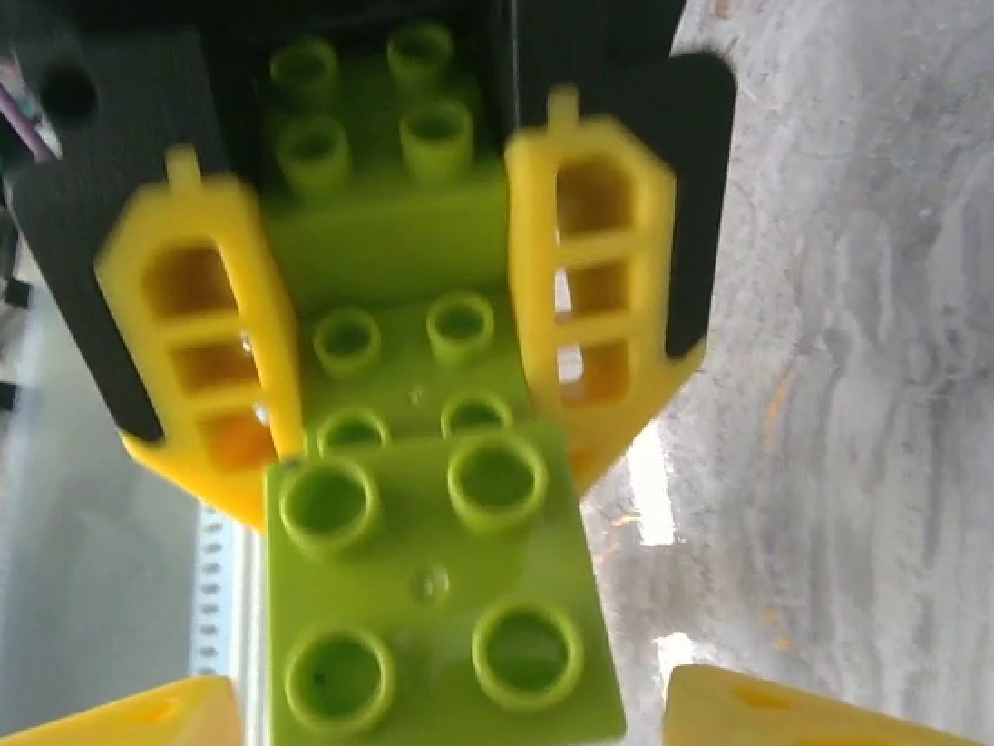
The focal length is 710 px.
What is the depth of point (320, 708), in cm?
6.8
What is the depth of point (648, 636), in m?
0.208
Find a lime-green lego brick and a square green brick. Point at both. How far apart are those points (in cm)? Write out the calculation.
Lime-green lego brick: pixel (418, 585), depth ≈ 7.4 cm
Square green brick: pixel (398, 382), depth ≈ 9.8 cm
Difference in the image plane ≈ 2.3 cm
Depth difference = 9.8 - 7.4 = 2.4 cm
Total distance = √(difference in the image plane² + depth difference²) = √(2.3² + 2.4²) = 3.3 cm
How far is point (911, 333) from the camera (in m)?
0.175
